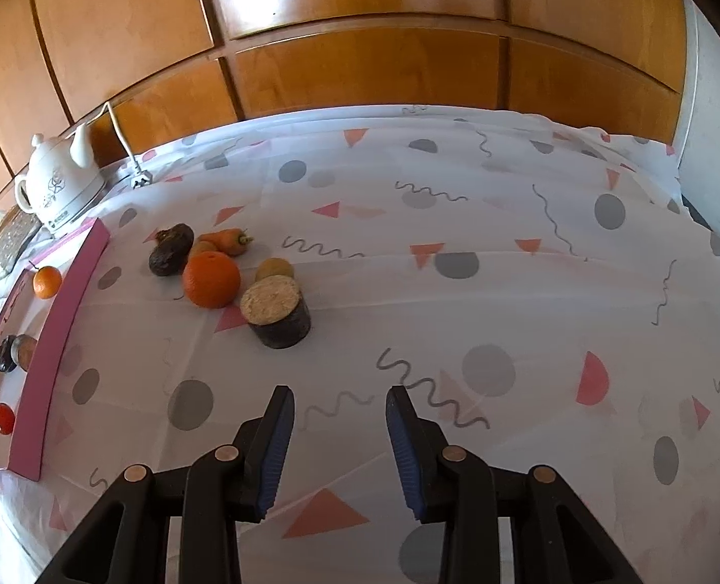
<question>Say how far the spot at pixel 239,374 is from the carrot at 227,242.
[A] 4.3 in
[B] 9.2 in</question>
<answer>[A] 4.3 in</answer>
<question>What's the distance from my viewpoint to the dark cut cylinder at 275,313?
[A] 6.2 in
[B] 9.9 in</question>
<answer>[A] 6.2 in</answer>
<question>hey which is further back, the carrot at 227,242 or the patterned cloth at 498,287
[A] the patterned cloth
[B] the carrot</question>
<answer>[B] the carrot</answer>
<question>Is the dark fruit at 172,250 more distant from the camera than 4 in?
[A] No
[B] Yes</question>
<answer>[B] Yes</answer>
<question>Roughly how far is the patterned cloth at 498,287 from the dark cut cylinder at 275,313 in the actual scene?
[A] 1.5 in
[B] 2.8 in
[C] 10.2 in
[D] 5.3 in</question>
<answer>[D] 5.3 in</answer>
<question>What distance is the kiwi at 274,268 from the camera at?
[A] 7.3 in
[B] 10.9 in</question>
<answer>[A] 7.3 in</answer>
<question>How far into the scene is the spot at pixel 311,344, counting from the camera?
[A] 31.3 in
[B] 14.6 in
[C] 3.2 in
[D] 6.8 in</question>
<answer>[D] 6.8 in</answer>
